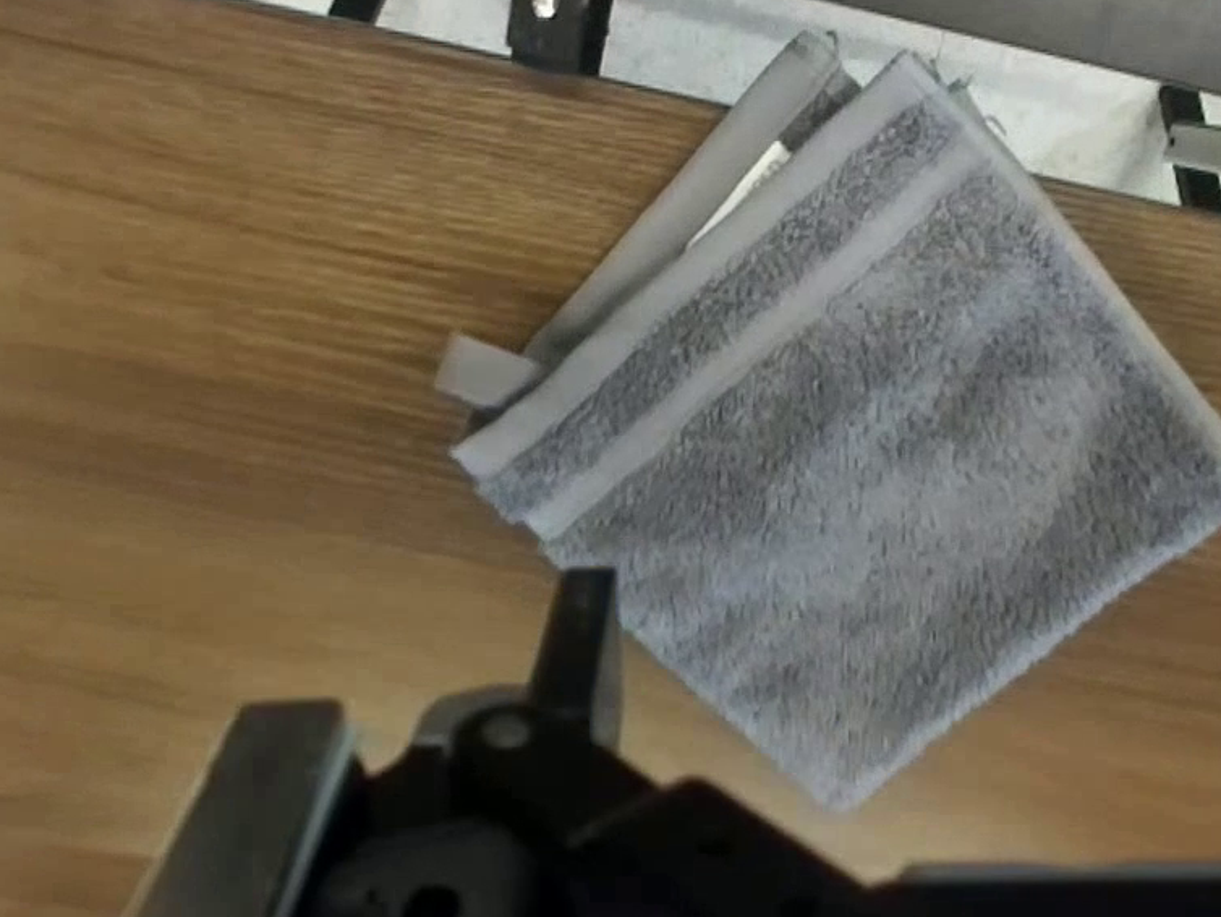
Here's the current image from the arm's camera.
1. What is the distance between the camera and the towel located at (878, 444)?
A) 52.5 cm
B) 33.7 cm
B
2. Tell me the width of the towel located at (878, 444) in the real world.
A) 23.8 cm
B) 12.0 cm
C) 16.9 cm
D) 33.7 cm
C
